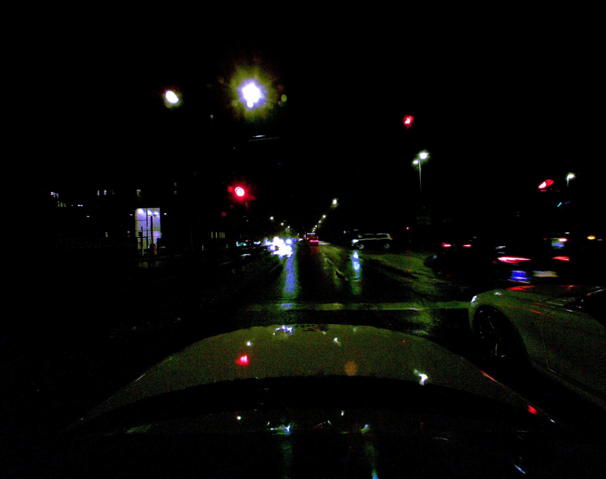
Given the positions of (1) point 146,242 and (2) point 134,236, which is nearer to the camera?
(2) point 134,236

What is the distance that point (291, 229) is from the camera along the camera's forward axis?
42.3m

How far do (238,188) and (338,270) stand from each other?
579 cm

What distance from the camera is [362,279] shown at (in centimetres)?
829

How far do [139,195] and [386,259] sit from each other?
46956mm

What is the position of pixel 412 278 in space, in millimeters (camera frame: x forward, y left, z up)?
(8381, -3898, -1466)

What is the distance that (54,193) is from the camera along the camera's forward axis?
2.96 meters

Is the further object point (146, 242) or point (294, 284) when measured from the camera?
point (146, 242)

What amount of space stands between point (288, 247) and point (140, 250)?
2224 centimetres

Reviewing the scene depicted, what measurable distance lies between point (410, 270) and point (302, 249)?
1288 inches

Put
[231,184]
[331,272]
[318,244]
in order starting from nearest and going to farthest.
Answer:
[231,184] → [331,272] → [318,244]

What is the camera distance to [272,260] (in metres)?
13.7

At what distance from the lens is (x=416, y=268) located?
1099cm

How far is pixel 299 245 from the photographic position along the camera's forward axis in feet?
139

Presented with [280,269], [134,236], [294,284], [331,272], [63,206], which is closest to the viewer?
[63,206]

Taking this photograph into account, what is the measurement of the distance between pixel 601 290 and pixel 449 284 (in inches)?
229

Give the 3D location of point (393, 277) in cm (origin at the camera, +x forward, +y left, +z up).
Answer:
(863, -327, -149)

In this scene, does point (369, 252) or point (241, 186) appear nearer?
point (241, 186)

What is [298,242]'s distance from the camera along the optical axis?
139 ft

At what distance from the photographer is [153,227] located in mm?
28610

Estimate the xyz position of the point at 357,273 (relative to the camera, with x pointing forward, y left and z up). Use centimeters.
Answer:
(974, -216, -151)

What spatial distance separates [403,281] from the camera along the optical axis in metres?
7.93

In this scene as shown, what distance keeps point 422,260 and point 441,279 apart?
682 cm
